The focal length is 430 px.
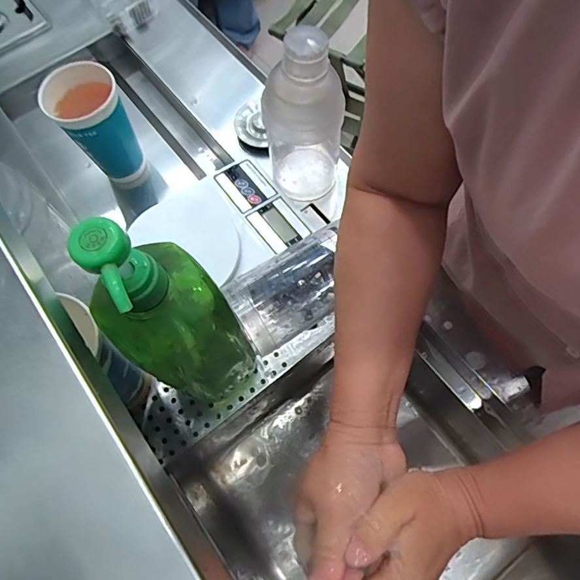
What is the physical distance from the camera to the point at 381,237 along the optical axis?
1.078ft

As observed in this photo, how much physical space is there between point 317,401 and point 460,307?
0.27 meters

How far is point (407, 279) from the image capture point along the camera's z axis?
1.068 feet

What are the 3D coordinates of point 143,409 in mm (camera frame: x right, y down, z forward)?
(-162, 132, 473)

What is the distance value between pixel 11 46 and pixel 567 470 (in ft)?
2.93

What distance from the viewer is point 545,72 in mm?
183

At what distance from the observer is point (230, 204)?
0.54 m

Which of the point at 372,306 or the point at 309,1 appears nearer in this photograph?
the point at 372,306

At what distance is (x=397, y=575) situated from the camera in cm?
27.7

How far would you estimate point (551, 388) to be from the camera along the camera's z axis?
0.43m

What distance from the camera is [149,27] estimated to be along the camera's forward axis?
2.303 ft

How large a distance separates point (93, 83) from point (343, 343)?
17.73 inches

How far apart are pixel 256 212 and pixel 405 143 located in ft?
0.91

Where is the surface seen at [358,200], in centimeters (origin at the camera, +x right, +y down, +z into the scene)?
(5.5, -7.2, 34.3)

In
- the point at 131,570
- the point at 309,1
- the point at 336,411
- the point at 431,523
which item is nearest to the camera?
the point at 131,570

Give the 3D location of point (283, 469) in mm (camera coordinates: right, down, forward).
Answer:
(-10, 257, 614)

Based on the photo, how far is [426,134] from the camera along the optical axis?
10.62 inches

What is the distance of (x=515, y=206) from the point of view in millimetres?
229

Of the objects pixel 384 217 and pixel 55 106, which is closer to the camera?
pixel 384 217

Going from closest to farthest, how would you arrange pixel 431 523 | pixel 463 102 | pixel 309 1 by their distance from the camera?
1. pixel 463 102
2. pixel 431 523
3. pixel 309 1

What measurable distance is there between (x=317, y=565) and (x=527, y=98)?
0.969ft

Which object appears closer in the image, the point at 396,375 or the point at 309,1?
the point at 396,375

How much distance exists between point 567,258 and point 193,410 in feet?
1.24
